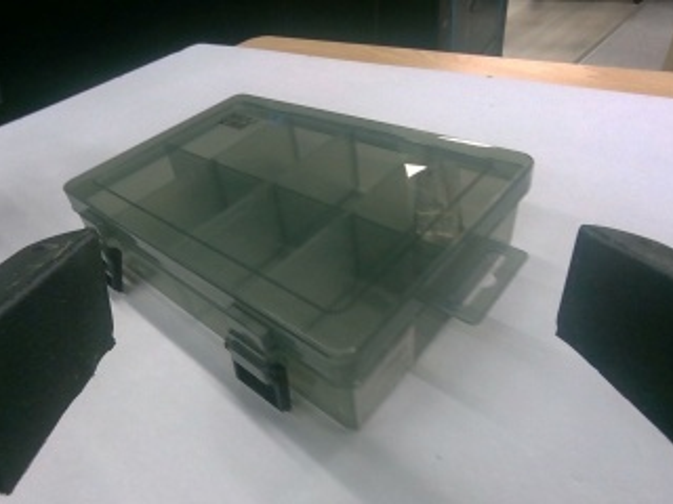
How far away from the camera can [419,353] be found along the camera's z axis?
18.4 cm

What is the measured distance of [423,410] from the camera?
168 mm

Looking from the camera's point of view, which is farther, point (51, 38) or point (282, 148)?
point (51, 38)

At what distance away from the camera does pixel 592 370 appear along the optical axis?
0.572ft

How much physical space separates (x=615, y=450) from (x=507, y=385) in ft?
0.12

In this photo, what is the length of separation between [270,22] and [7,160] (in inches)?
32.94

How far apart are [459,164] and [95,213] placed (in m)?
0.17

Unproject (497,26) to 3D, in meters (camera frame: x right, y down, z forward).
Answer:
(0.640, -0.906, 1.873)

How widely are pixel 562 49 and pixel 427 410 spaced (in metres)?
2.48

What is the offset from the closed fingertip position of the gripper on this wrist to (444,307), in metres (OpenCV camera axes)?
(0.038, 0.013, 0.052)

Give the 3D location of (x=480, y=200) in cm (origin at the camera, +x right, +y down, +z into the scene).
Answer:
(5.7, -2.0, 18.6)

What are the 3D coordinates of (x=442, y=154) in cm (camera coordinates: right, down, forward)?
(4.9, -4.6, 21.8)

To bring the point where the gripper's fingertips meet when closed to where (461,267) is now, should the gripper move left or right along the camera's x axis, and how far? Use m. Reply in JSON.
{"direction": "right", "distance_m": 0.045}

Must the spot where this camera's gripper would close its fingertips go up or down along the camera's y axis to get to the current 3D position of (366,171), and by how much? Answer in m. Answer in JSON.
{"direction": "up", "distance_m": 0.045}

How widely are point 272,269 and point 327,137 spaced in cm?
11.1

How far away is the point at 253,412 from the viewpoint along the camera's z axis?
17.2cm

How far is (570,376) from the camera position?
0.568 ft

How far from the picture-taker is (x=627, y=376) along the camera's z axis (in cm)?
7.7

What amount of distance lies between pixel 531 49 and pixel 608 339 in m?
2.55

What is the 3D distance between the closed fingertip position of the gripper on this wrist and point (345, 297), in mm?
39

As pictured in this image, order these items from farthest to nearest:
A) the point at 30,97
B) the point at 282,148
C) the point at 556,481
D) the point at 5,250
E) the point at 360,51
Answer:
the point at 30,97
the point at 360,51
the point at 5,250
the point at 282,148
the point at 556,481

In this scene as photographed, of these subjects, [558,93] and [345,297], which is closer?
[345,297]

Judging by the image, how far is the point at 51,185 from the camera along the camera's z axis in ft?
1.10

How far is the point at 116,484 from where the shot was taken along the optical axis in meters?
0.15

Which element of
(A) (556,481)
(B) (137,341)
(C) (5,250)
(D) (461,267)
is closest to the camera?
(A) (556,481)

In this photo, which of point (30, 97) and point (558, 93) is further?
point (30, 97)

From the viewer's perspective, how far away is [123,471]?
159 mm
